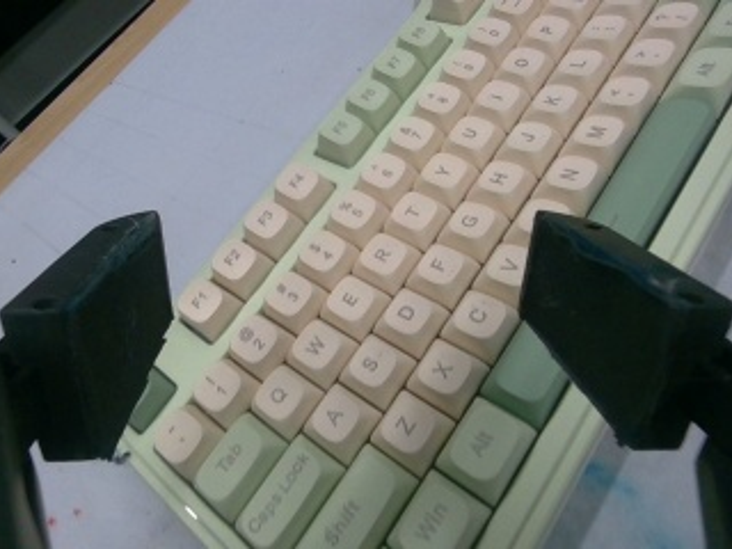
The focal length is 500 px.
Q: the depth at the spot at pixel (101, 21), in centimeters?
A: About 143.7 centimeters.
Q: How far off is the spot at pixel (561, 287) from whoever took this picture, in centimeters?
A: About 9.5 centimeters.
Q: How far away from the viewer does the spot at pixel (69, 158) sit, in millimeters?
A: About 319 millimeters.
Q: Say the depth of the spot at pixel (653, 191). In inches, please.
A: About 6.1 inches.
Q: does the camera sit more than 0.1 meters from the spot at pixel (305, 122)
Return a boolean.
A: True
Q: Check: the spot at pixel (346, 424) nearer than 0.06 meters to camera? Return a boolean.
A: False
